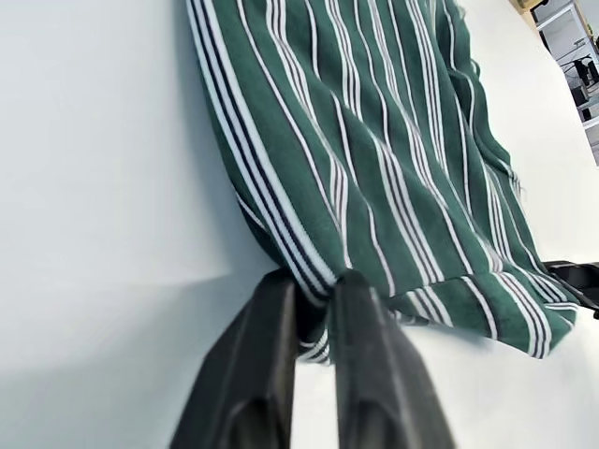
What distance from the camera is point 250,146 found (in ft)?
0.319

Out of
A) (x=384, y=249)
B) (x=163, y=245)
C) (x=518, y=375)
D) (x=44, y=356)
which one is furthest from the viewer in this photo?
(x=518, y=375)

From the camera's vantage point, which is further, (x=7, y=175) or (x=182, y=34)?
(x=182, y=34)

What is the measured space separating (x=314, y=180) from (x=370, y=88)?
0.308 feet

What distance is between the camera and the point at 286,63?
124mm

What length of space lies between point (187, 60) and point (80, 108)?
0.136 ft

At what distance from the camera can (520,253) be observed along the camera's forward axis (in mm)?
219

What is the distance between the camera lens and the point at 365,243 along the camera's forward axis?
12.3 cm

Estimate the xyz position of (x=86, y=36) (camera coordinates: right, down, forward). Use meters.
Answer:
(-0.071, -0.067, 0.090)

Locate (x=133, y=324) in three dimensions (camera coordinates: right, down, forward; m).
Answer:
(-0.048, 0.023, 0.080)

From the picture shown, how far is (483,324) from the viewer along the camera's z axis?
0.479 ft

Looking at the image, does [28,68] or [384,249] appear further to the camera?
[384,249]

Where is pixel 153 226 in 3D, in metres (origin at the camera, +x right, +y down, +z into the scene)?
(-0.047, -0.005, 0.088)

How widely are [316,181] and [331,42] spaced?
0.098 metres

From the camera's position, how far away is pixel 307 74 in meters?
0.133

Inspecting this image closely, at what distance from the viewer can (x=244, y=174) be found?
9.8 centimetres

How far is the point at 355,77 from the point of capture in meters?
0.155

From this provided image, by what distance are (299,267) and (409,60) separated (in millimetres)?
197

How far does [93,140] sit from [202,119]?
0.118 feet

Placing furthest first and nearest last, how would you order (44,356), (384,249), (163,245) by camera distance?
(384,249)
(163,245)
(44,356)

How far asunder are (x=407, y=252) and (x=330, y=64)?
105 millimetres

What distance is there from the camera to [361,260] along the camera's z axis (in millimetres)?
121

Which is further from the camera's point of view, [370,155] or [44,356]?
[370,155]
